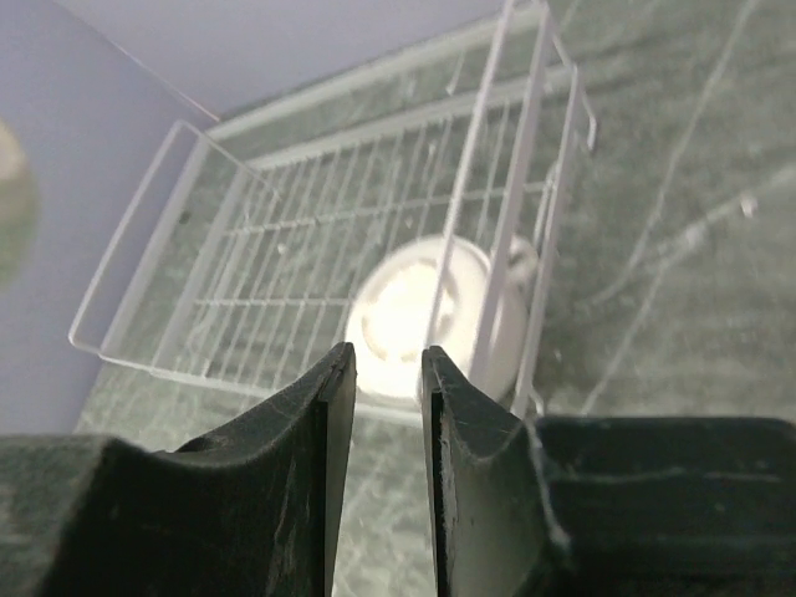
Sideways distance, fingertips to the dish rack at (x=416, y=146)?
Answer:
1.1 cm right
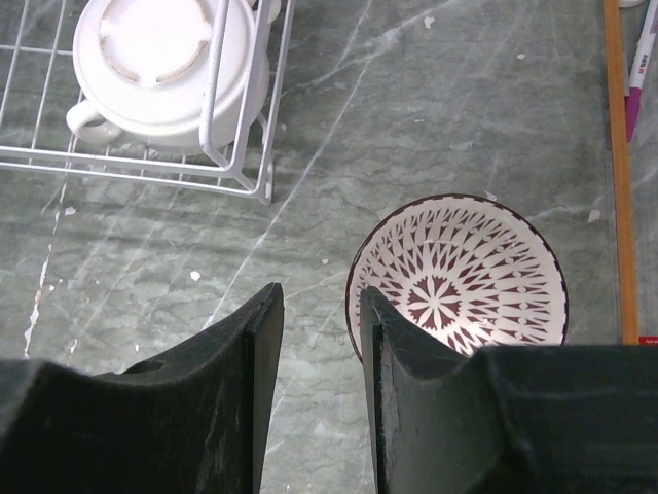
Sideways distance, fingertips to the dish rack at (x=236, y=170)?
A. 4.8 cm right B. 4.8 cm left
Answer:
B
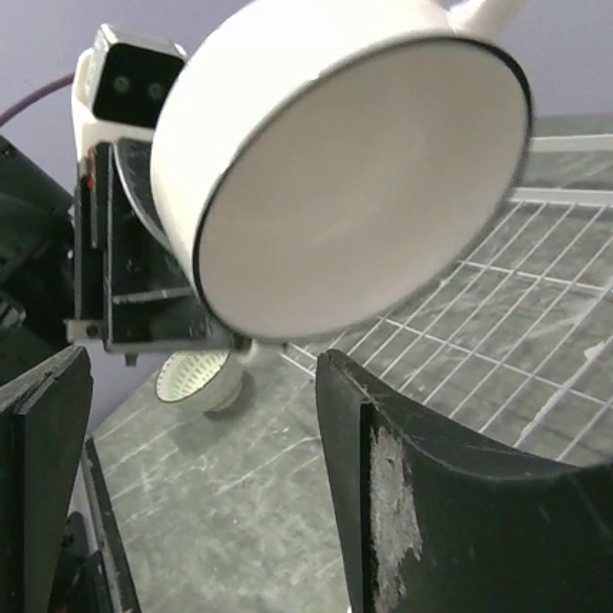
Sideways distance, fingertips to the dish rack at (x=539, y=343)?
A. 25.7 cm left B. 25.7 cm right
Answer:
B
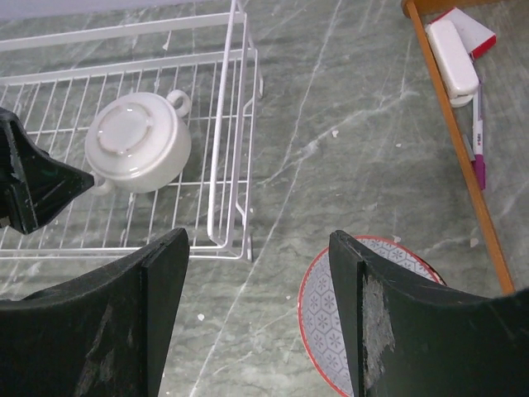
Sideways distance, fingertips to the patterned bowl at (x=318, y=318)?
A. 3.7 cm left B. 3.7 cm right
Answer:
B
